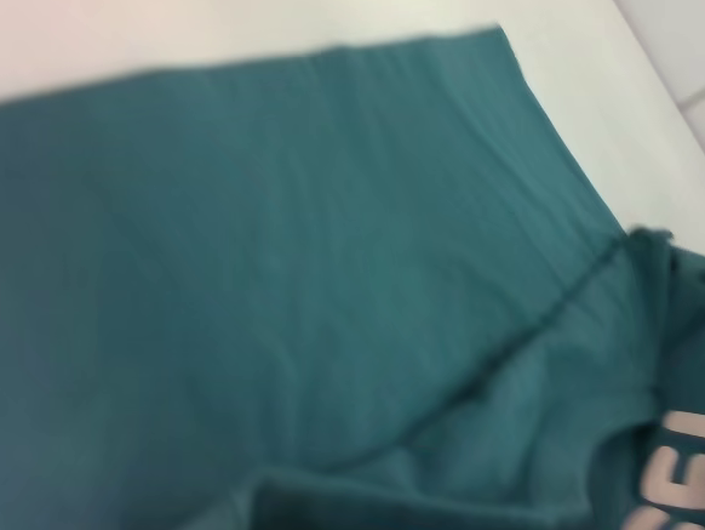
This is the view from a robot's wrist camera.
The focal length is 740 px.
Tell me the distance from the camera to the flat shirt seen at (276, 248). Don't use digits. thirty-six centimetres
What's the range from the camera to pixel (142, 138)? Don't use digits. thirty-four centimetres
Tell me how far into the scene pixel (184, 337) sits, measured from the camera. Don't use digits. thirty centimetres
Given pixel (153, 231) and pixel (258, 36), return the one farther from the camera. pixel (258, 36)
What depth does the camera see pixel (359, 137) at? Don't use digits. forty-four centimetres
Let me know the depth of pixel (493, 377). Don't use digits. forty-one centimetres
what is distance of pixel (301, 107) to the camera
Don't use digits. forty-two centimetres
